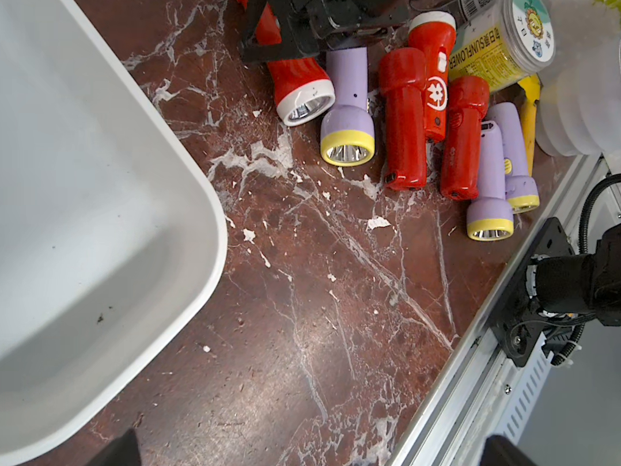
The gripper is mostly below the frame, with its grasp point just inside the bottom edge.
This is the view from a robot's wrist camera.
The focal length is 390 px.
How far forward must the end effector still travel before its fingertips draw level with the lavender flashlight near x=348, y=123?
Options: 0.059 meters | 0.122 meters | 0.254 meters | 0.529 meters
0.254 meters
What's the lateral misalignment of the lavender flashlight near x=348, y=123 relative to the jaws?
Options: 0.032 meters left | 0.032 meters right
0.032 meters right
